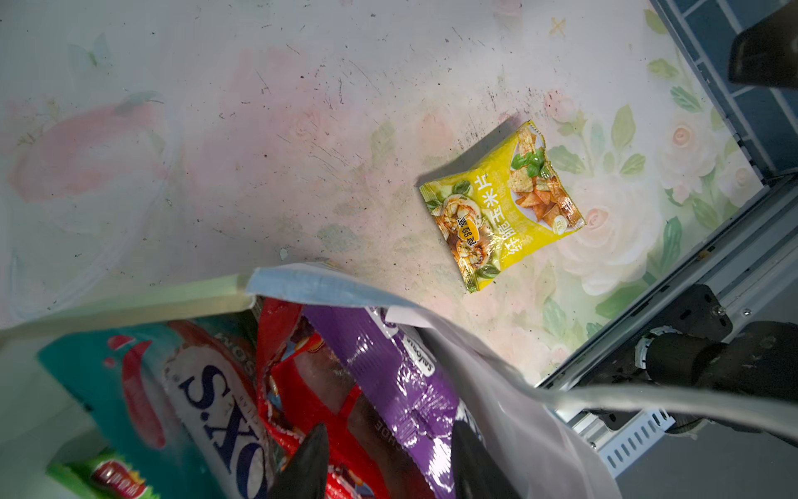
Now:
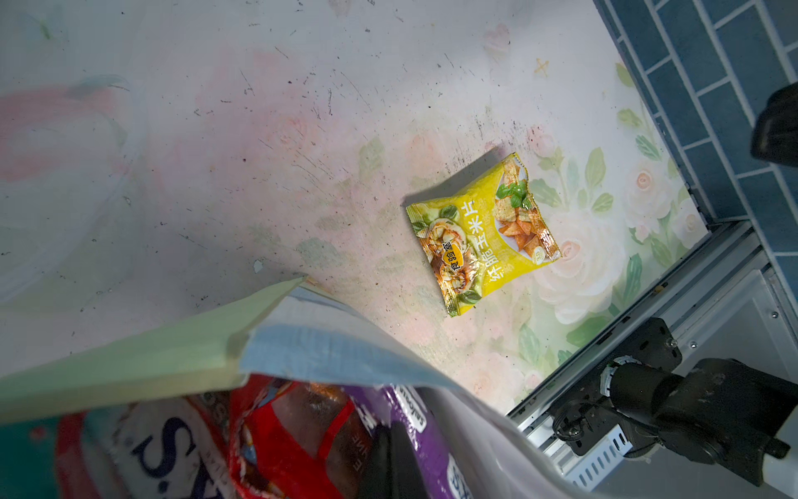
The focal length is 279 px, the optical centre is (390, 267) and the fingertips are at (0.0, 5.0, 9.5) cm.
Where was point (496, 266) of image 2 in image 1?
[513, 239]
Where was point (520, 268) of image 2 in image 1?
[540, 239]
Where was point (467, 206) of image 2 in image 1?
[481, 180]
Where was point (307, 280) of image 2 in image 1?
[328, 263]
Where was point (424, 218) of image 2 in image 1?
[437, 195]
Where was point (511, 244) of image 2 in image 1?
[529, 215]
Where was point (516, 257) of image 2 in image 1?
[535, 228]
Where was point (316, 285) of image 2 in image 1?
[337, 267]
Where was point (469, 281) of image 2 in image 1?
[486, 255]
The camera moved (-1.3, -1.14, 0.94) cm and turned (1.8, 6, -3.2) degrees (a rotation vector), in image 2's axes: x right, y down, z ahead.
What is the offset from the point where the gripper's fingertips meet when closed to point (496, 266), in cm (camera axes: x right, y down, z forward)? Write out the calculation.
Same point in image 1: (513, 239)
Lens distortion: small, but non-square pixels can throw off triangulation
Estimated depth ≈ 30.4 cm
Right of the camera = (x - centre x) × depth / focal length = (496 - 390) × 30.4 / 279 = 11.5 cm
Down from the camera = (y - centre y) × depth / focal length = (266 - 267) × 30.4 / 279 = -0.1 cm
From the fingertips = (right, down, depth) - fingertips = (11.5, -0.1, 30.4) - (0.0, 5.0, 9.5) = (11.5, -5.1, 20.9) cm
Between the fingers? no
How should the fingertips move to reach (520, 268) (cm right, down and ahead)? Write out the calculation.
Same point in image 1: (540, 239)
Lens distortion: small
Corrected for the turn = (540, 239) rotated by (-1.8, -6, 3.2) degrees = (505, 256)
Shift in x = 505 - 520 = -15 px
Pixels from centre = 505 - 390 = 115 px
Depth = (focal length × move right - pixels from centre × move ahead) / shift = (279 × (-1.3) - 115 × 0.94) / (-15) = (-362.7 - 108.1) / (-15) = -470.8 / (-15) = 31.4 cm
Right of the camera = (x - centre x) × depth / focal length = (520 - 390) × 31.4 / 279 = 14.6 cm
Down from the camera = (y - centre y) × depth / focal length = (268 - 267) × 31.4 / 279 = 0.1 cm
From the fingertips = (right, down, depth) - fingertips = (14.6, 0.1, 31.4) - (0.0, 5.0, 9.5) = (14.6, -4.9, 21.9) cm
Between the fingers? no
